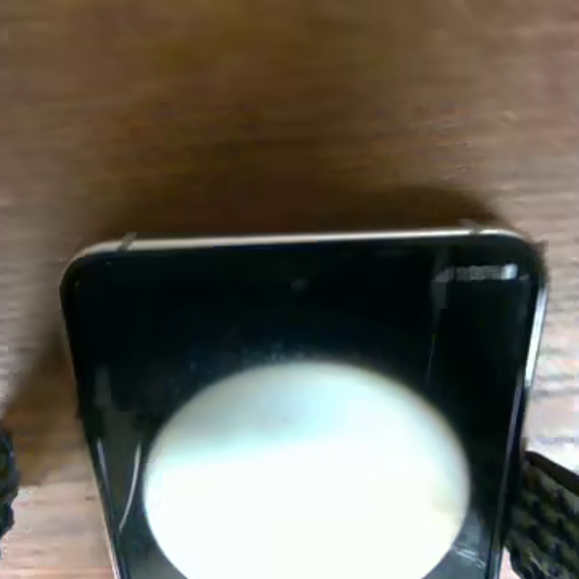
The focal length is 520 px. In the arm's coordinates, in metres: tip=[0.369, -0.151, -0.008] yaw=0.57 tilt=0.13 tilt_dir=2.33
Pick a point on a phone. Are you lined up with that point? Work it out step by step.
Phone: at (299, 320)
Going straight down, the gripper lands at: (260, 475)
Gap right in the picture: about 0.005 m
Gap up in the picture: about 0.034 m
Picture right, in the arm's axes = (cos(yaw), sin(yaw)) = (cos(0.57), sin(0.57)) = (0.842, 0.540)
Picture up, in the arm's axes = (-sin(yaw), cos(yaw)) = (-0.540, 0.842)
Move = gap right * picture right + gap up * picture up = 0.005 * (0.842, 0.540) + 0.034 * (-0.540, 0.842) = (-0.014, 0.031) m
Target = tip + move = (0.369, -0.151) + (-0.014, 0.031) = (0.355, -0.120) m
Distance to move = sqrt((-0.014)^2 + 0.031^2) = 0.034 m
Lined up (within 0.02 m)? 0.034 >= 0.02, so no
